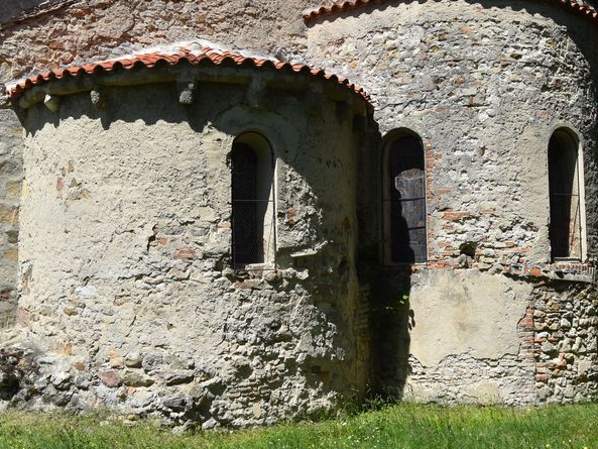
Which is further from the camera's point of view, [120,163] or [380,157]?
[380,157]

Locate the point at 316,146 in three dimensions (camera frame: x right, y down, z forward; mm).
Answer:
(207, -929, 9506)

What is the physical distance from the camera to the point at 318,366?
30.7 feet

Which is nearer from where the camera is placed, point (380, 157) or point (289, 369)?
point (289, 369)

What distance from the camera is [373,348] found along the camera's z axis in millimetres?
10729

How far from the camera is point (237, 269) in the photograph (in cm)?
896

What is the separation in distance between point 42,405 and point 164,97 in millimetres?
3692

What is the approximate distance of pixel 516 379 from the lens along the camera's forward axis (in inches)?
394

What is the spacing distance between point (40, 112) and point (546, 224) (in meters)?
6.50

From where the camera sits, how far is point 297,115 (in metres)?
9.36

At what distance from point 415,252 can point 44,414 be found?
498 cm

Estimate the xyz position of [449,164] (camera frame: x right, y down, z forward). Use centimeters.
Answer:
(197, -78, 1039)

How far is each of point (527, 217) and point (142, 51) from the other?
18.3ft

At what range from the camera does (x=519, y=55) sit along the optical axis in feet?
34.1

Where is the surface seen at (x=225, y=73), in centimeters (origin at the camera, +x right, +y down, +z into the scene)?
(-81, -168, 881)

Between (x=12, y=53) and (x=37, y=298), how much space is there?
317 centimetres

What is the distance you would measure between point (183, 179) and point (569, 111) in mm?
5359

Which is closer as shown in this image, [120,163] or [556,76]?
[120,163]

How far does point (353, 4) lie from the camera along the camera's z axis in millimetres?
11092

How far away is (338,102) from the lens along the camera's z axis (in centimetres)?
993

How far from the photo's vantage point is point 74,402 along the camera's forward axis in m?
9.03
